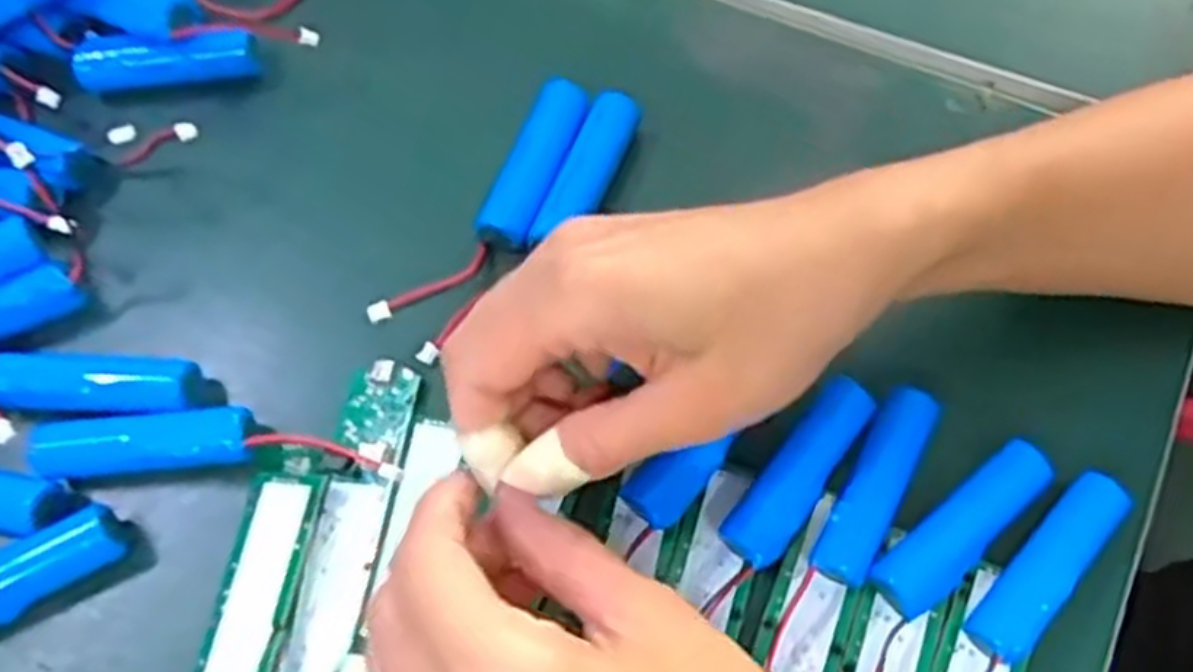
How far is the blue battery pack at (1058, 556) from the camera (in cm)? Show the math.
Edge pixels: (1117, 481), (986, 654)
True size ≈ 6.8 cm
Size in the image = √((1117 - 986)² + (654 - 481)²) = 217 px
Focal length ≈ 1040 px
Depth = focal length · true size / size in the image = 1040 · 6.8 / 217 = 32.6 cm
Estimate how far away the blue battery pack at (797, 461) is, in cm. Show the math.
Edge pixels: (863, 387), (739, 556)
True size ≈ 6.8 cm
Size in the image = √((863 - 739)² + (556 - 387)²) = 210 px
Depth = focal length · true size / size in the image = 1040 · 6.8 / 210 = 33.7 cm
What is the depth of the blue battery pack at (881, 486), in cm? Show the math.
Edge pixels: (922, 390), (832, 580)
True size ≈ 6.8 cm
Size in the image = √((922 - 832)² + (580 - 390)²) = 210 px
Depth = focal length · true size / size in the image = 1040 · 6.8 / 210 = 33.7 cm
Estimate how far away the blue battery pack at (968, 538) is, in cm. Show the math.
Edge pixels: (888, 602), (1045, 456)
True size ≈ 6.8 cm
Size in the image = √((1045 - 888)² + (602 - 456)²) = 214 px
Depth = focal length · true size / size in the image = 1040 · 6.8 / 214 = 33.0 cm
